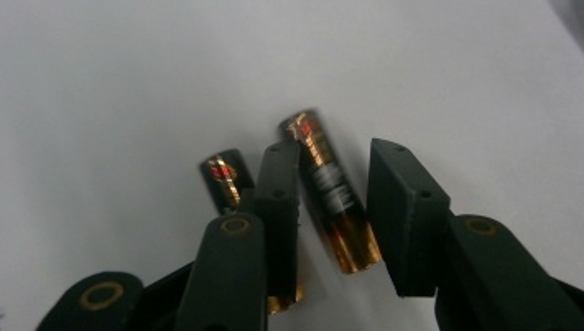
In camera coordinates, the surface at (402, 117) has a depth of 11.8cm.
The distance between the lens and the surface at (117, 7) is 13.2cm.
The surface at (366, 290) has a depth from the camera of 11.3cm.
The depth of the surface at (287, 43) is 12.5cm.
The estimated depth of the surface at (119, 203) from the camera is 12.4cm.
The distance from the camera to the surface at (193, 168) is 12.3cm.
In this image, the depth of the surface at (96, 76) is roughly 13.0cm.
